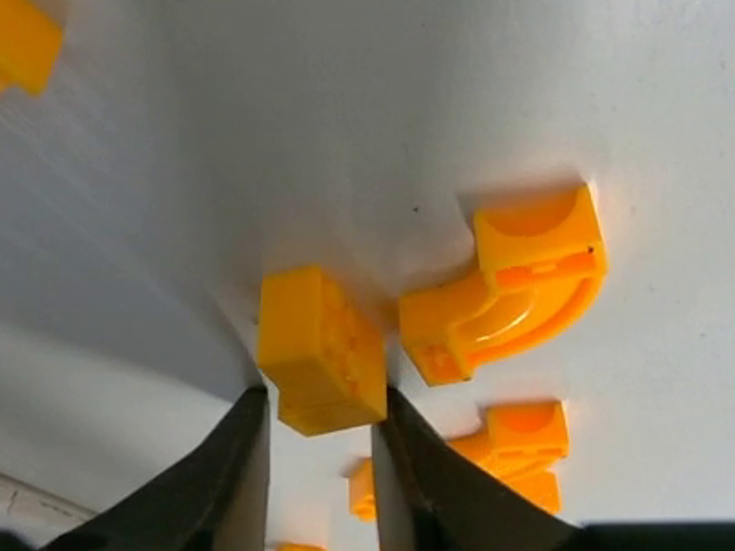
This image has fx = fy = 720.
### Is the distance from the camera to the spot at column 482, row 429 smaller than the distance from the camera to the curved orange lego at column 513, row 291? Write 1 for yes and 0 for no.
0

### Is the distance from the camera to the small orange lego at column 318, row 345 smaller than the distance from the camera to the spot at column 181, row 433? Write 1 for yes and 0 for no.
1

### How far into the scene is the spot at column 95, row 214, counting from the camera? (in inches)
3.8 in.

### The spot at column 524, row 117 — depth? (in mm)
85 mm.

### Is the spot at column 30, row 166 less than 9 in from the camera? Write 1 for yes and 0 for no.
1

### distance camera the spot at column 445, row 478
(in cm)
9.2 cm.

